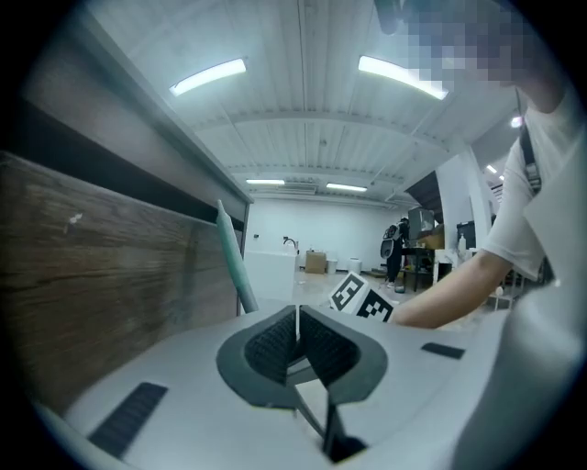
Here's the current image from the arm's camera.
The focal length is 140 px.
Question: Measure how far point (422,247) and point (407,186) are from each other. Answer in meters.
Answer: 2.0 m

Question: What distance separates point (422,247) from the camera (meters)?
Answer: 2.4 m

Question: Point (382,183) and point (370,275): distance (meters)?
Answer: 2.9 m

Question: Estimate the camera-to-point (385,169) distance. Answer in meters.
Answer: 3.1 m

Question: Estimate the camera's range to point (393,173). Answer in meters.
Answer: 3.3 m

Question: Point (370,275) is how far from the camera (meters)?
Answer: 4.0 m

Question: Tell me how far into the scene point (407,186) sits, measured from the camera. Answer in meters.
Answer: 3.3 m

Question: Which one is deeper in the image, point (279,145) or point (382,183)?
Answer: Point (382,183)

